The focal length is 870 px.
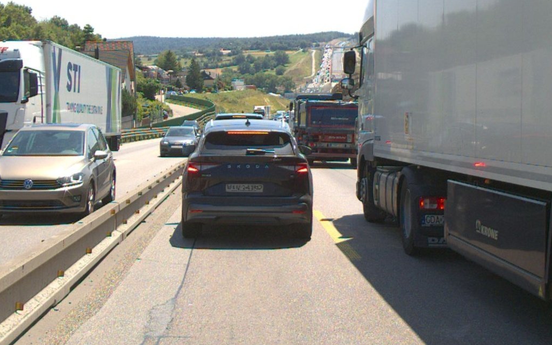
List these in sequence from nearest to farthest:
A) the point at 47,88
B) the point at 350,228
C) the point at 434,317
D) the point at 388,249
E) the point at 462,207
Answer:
the point at 434,317 → the point at 462,207 → the point at 388,249 → the point at 350,228 → the point at 47,88

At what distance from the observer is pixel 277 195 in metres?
11.2

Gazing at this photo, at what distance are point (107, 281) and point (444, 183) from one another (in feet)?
13.0

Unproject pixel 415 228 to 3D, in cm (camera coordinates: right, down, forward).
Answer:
(170, 65, 1076)

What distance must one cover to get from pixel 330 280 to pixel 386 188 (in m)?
4.10

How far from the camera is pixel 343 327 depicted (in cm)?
690

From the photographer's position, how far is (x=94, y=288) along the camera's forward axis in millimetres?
8381

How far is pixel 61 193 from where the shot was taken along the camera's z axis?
14718 mm

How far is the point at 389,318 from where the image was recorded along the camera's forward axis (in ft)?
23.7

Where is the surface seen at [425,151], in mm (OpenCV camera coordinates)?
(1679, -226, 9802)

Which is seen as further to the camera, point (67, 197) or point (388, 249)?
point (67, 197)

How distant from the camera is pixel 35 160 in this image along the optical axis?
15306 millimetres

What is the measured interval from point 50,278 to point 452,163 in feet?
13.0

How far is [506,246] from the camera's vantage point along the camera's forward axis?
7201 mm

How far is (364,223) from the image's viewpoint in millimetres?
14165

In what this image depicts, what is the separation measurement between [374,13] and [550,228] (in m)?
7.91

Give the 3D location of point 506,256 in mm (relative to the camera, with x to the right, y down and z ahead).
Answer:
(1865, 642, 7139)

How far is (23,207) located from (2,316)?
9.27 metres

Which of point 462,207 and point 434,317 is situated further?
point 462,207

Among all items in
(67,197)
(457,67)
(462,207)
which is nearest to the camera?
(457,67)

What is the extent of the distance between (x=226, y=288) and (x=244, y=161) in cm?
289

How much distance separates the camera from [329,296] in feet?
26.6

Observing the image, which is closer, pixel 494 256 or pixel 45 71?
pixel 494 256
